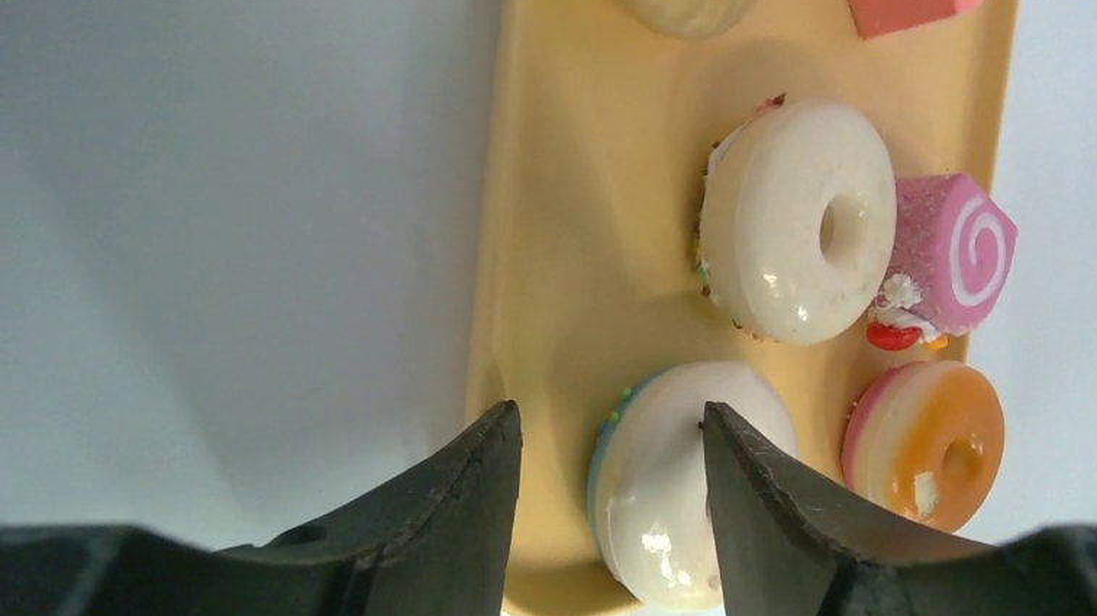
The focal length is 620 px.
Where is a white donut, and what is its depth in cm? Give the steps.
Location: (800, 165)
Endpoints: (788, 342), (808, 101)
Apparent size = sqrt((808 - 788)**2 + (342 - 101)**2) = 242 px
True size ~ 6.4 cm
Depth = focal length * true size / apparent size = 620 * 6.4 / 242 = 16.4 cm
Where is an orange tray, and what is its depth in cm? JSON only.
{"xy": [620, 99], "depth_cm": 16.1}
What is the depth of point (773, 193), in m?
0.158
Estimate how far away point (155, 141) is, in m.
0.108
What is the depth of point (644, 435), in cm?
15.2
